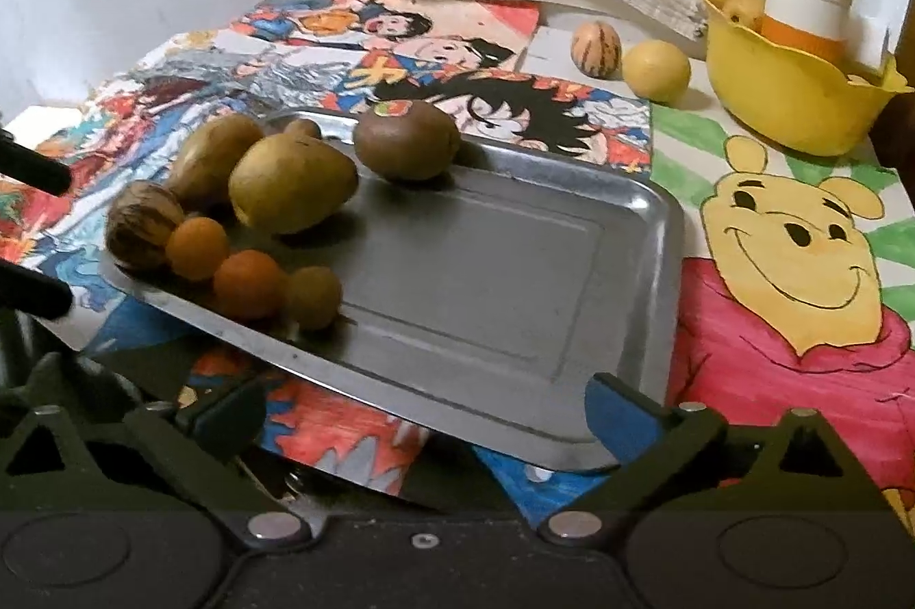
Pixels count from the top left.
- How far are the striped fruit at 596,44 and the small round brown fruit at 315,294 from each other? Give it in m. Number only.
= 0.347
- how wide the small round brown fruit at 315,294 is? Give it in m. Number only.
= 0.026
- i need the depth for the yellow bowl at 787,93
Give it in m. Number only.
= 0.307
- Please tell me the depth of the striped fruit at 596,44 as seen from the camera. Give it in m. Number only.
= 0.415
